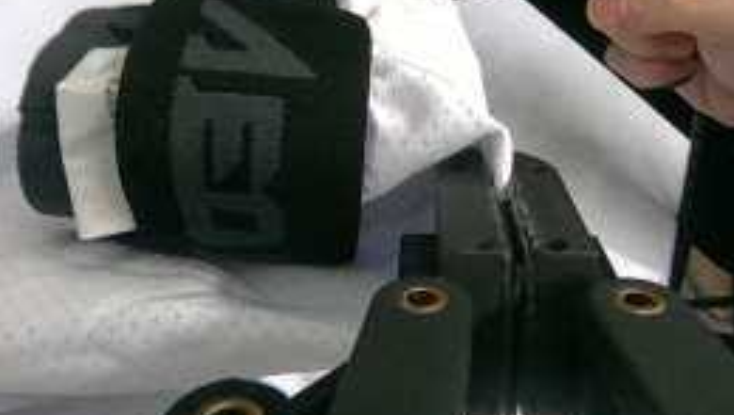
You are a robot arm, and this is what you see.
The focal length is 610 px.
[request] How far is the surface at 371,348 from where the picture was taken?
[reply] ~6.2 centimetres.
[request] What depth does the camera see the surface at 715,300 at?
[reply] ~113.0 centimetres.
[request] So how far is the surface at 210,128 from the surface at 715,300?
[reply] ~125.0 centimetres.
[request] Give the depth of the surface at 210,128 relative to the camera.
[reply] ~11.6 centimetres.
